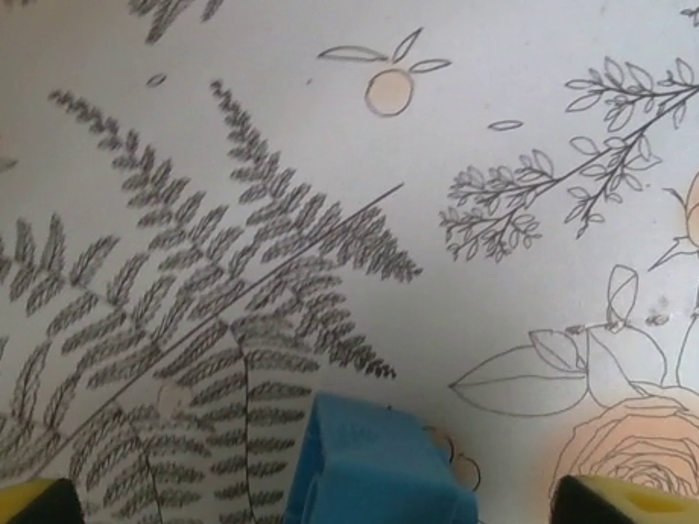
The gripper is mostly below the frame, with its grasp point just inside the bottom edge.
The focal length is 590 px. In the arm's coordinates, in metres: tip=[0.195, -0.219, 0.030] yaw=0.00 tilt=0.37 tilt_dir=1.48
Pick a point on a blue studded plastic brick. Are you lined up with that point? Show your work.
Blue studded plastic brick: at (376, 509)
Spot straight below the gripper: (315, 506)
Gap right in the picture ~ 0.008 m
Gap up in the picture ~ 0.005 m
Picture right, in the arm's axes = (cos(yaw), sin(yaw)) = (cos(0.00), sin(0.00)) = (1.000, 0.000)
Picture up, in the arm's axes = (-sin(yaw), cos(yaw)) = (0.000, 1.000)
Move = gap right * picture right + gap up * picture up = 0.008 * (1.000, 0.000) + 0.005 * (0.000, 1.000) = (0.008, 0.005) m
New position = tip + move = (0.195, -0.219) + (0.008, 0.005) = (0.203, -0.214) m
Length of the move = sqrt(0.008**2 + 0.005**2) = 0.009 m
Lined up (within 0.02 m)? 0.009 < 0.02, so yes
